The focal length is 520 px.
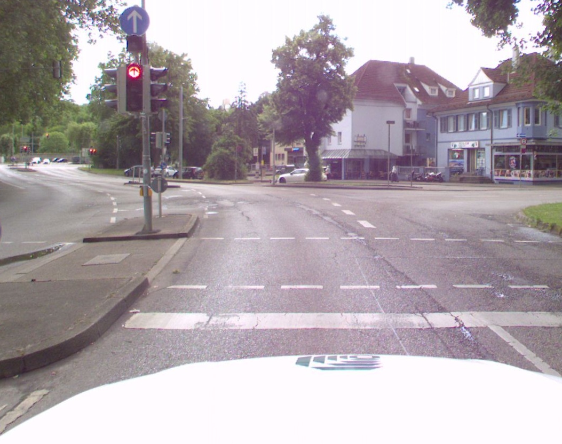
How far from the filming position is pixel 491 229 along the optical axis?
11.9 meters

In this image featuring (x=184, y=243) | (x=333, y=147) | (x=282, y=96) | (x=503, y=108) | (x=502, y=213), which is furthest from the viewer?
(x=333, y=147)

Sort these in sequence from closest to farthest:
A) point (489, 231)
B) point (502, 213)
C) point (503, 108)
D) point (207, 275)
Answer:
point (207, 275)
point (489, 231)
point (502, 213)
point (503, 108)

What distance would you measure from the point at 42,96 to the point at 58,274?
39.2m

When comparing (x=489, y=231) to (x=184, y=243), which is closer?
(x=184, y=243)

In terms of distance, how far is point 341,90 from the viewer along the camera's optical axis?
3299 centimetres

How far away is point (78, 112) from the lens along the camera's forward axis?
180ft

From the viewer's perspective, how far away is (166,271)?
7.35 meters

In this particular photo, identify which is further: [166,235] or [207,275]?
[166,235]

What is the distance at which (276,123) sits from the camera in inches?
1490

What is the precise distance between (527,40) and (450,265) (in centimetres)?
1174

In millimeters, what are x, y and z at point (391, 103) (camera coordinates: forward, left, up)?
(56051, -12563, 13169)

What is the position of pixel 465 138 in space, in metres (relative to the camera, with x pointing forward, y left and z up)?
(48.54, -18.17, 8.03)

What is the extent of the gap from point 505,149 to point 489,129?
8.96ft

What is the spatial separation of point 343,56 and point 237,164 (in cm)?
1244

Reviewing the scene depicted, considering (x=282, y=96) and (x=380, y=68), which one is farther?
(x=380, y=68)

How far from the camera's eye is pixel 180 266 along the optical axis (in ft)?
25.6

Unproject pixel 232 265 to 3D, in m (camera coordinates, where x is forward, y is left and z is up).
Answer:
(7.77, 0.66, -0.60)

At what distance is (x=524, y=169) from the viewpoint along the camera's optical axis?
41.7 m

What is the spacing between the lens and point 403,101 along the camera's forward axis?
2219 inches

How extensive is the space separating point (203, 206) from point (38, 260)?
399 inches

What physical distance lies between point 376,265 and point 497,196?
21.0m

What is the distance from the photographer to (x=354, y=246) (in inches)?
367
